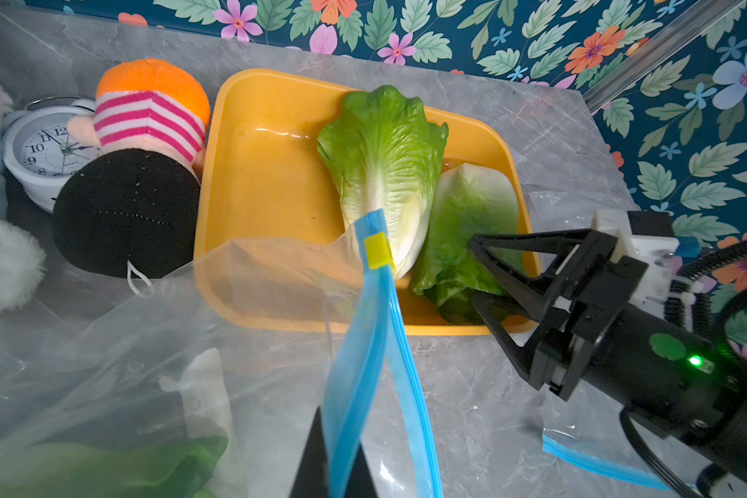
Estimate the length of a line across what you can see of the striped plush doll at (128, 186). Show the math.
Physical span ≈ 16.4 cm
Opposite edges: (117, 276), (144, 60)
Span in the image = √((144 − 117)² + (276 − 60)²) = 218 px
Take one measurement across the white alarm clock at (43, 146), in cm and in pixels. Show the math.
Physical span ≈ 9.1 cm
Opposite edges: (17, 178), (82, 99)
Span in the image = √((82 − 17)² + (178 − 99)²) = 102 px
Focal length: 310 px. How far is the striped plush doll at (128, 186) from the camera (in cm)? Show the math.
Depth = focal length × physical span ÷ span in the image = 310 × 16.4 ÷ 218 = 23.3 cm
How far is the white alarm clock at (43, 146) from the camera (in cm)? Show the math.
Depth = focal length × physical span ÷ span in the image = 310 × 9.1 ÷ 102 = 27.7 cm
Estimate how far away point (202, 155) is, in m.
0.284
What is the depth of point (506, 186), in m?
0.346
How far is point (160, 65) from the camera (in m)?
0.255
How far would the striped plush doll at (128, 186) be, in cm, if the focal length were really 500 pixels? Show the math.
Depth = focal length × physical span ÷ span in the image = 500 × 16.4 ÷ 218 = 37.6 cm
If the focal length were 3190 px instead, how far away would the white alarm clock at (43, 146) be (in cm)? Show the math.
Depth = focal length × physical span ÷ span in the image = 3190 × 9.1 ÷ 102 = 284.6 cm
